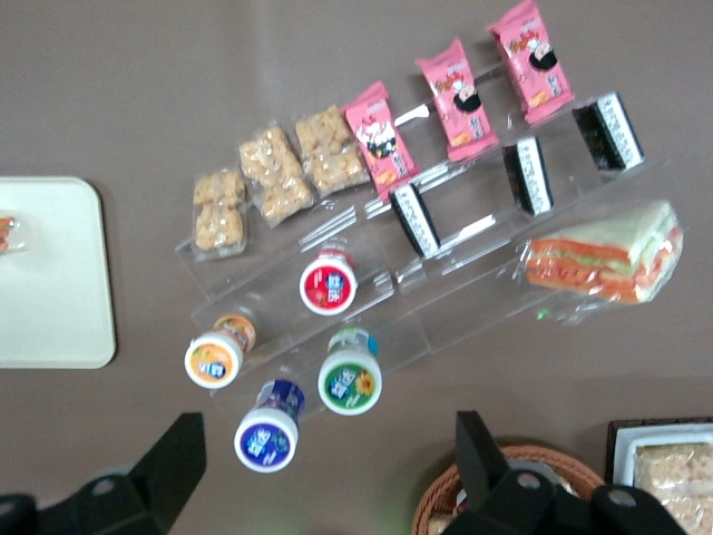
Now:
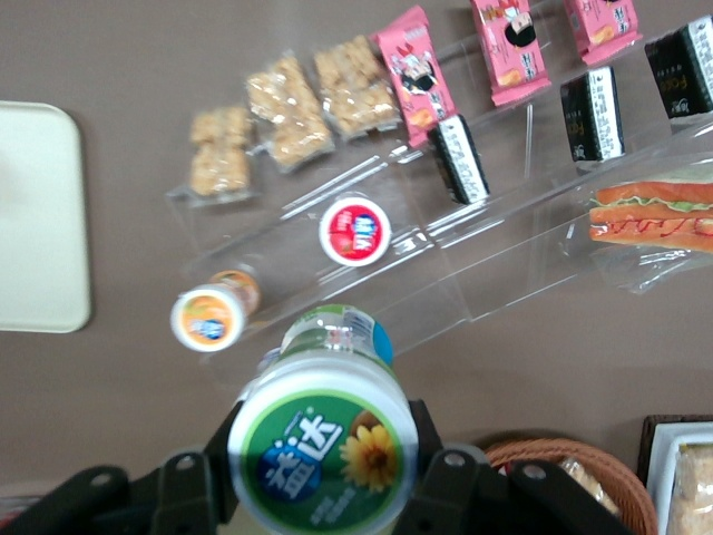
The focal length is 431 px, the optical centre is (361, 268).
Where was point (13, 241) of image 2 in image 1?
[49, 292]
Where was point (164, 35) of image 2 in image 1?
[166, 113]
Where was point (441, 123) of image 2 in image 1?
[398, 189]
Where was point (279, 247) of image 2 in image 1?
[273, 288]
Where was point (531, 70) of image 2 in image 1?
[479, 132]
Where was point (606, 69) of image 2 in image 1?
[532, 140]
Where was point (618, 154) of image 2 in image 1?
[548, 209]
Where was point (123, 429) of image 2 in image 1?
[147, 448]
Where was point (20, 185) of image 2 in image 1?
[52, 245]
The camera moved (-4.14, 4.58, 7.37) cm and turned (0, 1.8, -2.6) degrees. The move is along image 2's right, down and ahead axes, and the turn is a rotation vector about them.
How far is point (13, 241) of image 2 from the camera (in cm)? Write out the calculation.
Same point in image 1: (49, 292)
Lens distortion: small
With the camera's turn undone = (49, 292) rotated by (0, -1.8, 2.6) degrees = (27, 278)
Shift in y = 278 - 241 = 37 px
Pixels from centre = 278 - 268 = 10 px
Depth = (focal length * move down - pixels from centre * move ahead) / shift = (431 * 4.58 - 10 * 7.37) / 37 = (1973.98 - 73.7) / 37 = 1900.28 / 37 = 51.4 cm
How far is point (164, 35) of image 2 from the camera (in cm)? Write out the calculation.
Same point in image 1: (166, 113)
Lens distortion: small
With the camera's turn undone = (166, 113) rotated by (0, -1.8, 2.6) degrees = (157, 102)
Shift in y = 102 - 35 = 67 px
Pixels from centre = 102 - 268 = -166 px
Depth = (focal length * move down - pixels from centre * move ahead) / shift = (431 * 4.58 - (-166) * 7.37) / 67 = (1973.98 - (-1223.42)) / 67 = 3197.4 / 67 = 47.7 cm
